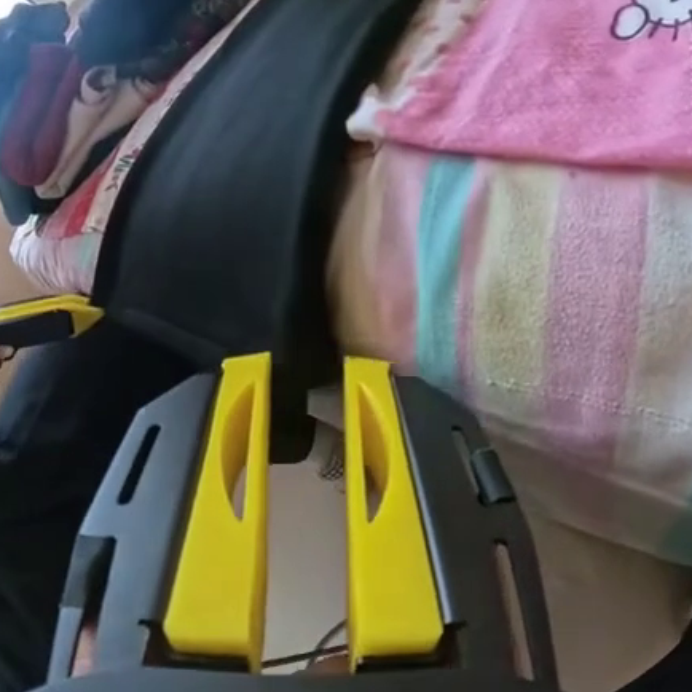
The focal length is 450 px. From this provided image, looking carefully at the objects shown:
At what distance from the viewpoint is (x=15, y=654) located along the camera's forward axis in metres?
0.201

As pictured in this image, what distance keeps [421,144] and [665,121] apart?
82mm

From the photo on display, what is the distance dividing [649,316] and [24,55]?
0.737 meters

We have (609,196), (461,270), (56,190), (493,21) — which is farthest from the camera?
(56,190)

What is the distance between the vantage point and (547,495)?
0.153 metres

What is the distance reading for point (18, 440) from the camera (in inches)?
12.57

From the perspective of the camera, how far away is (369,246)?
0.168m

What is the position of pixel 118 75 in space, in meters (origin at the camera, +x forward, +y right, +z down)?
(0.520, -0.309, -0.390)

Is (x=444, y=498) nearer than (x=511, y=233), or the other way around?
(x=444, y=498)

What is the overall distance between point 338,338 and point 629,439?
0.371 feet

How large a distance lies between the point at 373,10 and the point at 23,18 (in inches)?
24.82

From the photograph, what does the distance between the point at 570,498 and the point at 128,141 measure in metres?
0.527

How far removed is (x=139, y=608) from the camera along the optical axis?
0.056 m

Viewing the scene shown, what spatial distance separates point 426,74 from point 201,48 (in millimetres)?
495

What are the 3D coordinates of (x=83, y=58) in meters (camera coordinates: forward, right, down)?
(0.479, -0.346, -0.405)

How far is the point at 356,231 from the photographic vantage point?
0.567 feet

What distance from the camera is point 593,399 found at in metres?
0.120

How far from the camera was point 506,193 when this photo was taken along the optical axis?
0.431 feet

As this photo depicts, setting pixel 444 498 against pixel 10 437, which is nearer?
pixel 444 498

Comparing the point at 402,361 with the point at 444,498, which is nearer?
the point at 444,498

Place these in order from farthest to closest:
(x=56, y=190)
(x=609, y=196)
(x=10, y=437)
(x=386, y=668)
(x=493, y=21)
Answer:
(x=56, y=190)
(x=10, y=437)
(x=493, y=21)
(x=609, y=196)
(x=386, y=668)

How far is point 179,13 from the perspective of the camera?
0.472 metres

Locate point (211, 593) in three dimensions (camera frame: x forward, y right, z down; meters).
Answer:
(0.061, -0.020, 0.038)
